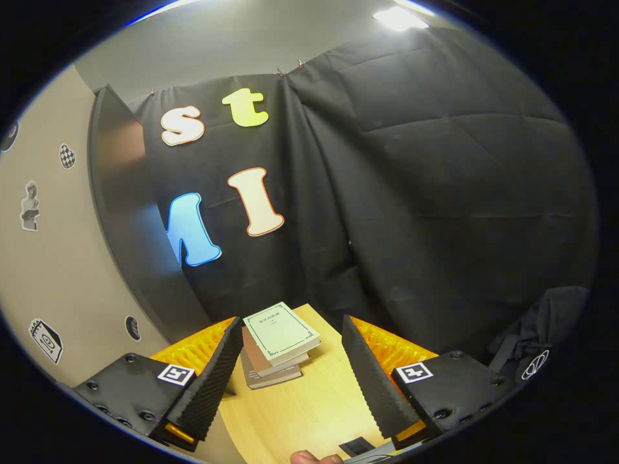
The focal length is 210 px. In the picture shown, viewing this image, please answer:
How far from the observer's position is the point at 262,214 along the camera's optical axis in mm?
817

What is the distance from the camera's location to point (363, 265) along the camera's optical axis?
780 millimetres

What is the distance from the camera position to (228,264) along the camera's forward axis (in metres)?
0.75

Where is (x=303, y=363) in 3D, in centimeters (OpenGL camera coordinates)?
(-0.8, -44.6, -50.0)

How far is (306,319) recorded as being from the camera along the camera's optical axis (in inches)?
27.95

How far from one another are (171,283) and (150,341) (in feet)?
0.67

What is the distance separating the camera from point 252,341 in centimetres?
53.6

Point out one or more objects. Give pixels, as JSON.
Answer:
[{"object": "pale wooden bench", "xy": [302, 412]}]

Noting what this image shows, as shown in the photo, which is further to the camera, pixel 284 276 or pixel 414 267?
pixel 284 276

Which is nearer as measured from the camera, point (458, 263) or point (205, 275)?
point (458, 263)

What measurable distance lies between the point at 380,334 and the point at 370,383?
0.04m

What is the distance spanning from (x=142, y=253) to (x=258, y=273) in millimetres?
551

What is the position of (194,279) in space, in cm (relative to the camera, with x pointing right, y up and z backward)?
(-42.8, -20.1, -66.6)

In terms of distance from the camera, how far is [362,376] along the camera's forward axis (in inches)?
3.45

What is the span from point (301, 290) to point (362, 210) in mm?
496

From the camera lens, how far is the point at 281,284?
0.86 meters

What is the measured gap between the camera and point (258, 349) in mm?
499

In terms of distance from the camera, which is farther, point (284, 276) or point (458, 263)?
point (284, 276)
